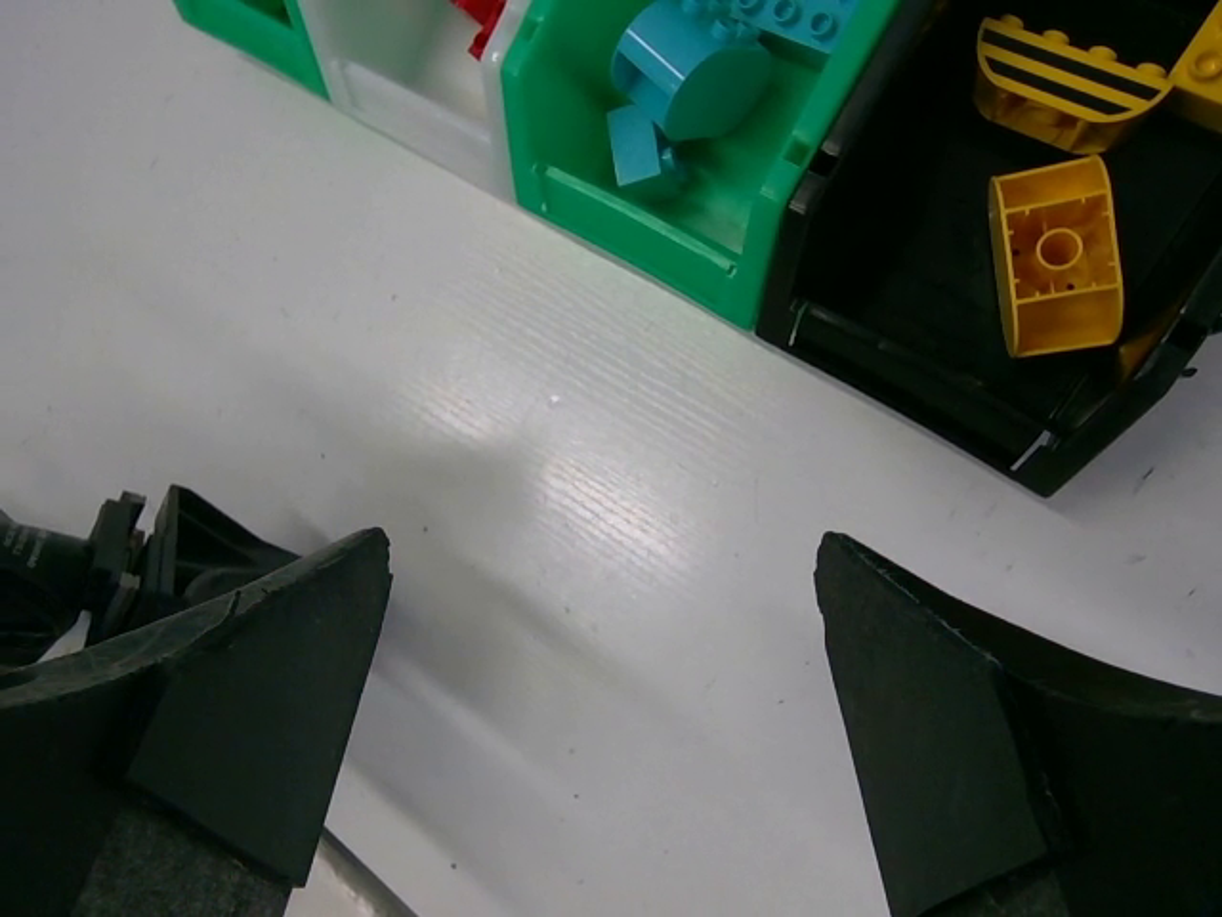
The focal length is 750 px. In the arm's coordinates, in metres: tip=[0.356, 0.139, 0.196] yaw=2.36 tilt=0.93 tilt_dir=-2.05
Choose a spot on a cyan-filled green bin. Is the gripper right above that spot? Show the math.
Cyan-filled green bin: pixel (558, 90)
Going straight down, the gripper lands at: (781, 496)
Offset right in the picture ≈ -0.073 m
Offset up in the picture ≈ 0.159 m
Picture right, in the arm's axes = (cos(yaw), sin(yaw)) = (cos(2.36), sin(2.36)) = (-0.710, 0.704)
Picture up, in the arm's axes = (-sin(yaw), cos(yaw)) = (-0.704, -0.710)
Move = offset right · picture right + offset up · picture up = -0.073 · (-0.710, 0.704) + 0.159 · (-0.704, -0.710) = (-0.060, -0.164) m
New position = tip + move = (0.356, 0.139) + (-0.060, -0.164) = (0.296, -0.025) m
Distance to move = √((-0.060)² + (-0.164)²) = 0.175 m
Lined up (within 0.02 m)? 0.175 ≥ 0.02, so no
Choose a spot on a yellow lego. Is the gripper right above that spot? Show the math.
Yellow lego: pixel (1051, 214)
Going straight down, the gripper lands at: (781, 496)
Offset right in the picture ≈ 0.097 m
Offset up in the picture ≈ 0.096 m
Picture right, in the arm's axes = (cos(yaw), sin(yaw)) = (cos(2.36), sin(2.36)) = (-0.710, 0.704)
Picture up, in the arm's axes = (-sin(yaw), cos(yaw)) = (-0.704, -0.710)
Move = offset right · picture right + offset up · picture up = 0.097 · (-0.710, 0.704) + 0.096 · (-0.704, -0.710) = (-0.136, 0.000) m
New position = tip + move = (0.356, 0.139) + (-0.136, 0.000) = (0.220, 0.139) m
Distance to move = √((-0.136)² + 0.000²) = 0.136 m
Lined up (within 0.02 m)? 0.136 ≥ 0.02, so no
